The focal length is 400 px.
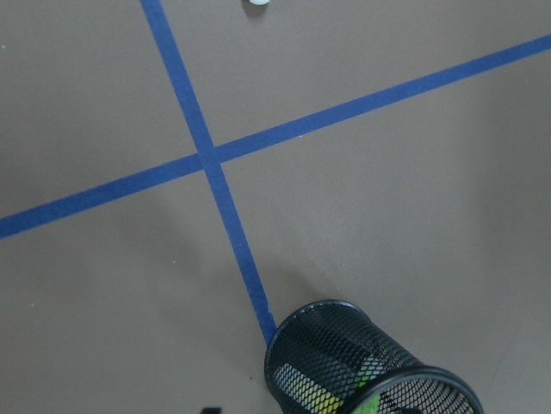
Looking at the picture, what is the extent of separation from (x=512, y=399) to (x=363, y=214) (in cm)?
21.5

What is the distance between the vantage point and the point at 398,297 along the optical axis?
0.28 meters

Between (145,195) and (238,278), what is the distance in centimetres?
7.5

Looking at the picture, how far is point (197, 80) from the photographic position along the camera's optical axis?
224 millimetres

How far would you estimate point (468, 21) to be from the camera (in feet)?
0.87

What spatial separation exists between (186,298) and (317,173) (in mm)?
112

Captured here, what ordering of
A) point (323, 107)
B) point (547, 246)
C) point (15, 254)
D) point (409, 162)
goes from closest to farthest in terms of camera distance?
point (15, 254) < point (323, 107) < point (409, 162) < point (547, 246)

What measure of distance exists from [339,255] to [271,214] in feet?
0.18

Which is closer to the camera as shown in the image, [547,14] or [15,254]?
[15,254]

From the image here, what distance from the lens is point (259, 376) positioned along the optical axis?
0.856ft

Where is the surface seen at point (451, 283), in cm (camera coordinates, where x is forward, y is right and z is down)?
(29.2, 12.9, 5.7)

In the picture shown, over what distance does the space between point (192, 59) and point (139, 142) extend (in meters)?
0.06

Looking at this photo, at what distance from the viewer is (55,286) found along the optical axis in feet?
0.72

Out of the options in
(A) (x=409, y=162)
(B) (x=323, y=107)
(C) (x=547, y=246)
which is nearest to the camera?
(B) (x=323, y=107)

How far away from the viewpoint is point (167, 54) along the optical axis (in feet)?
0.72

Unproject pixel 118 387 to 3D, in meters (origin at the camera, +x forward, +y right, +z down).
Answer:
(0.236, -0.094, 0.108)

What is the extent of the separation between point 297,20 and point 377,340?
190mm

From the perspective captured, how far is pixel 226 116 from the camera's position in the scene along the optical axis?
232mm

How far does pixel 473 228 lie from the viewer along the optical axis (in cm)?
29.1

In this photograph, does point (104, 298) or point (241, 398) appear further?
point (241, 398)

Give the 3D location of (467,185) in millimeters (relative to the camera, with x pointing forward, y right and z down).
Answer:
(284, 137, -14)

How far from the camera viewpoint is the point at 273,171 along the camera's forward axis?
0.800 ft

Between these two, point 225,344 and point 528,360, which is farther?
point 528,360
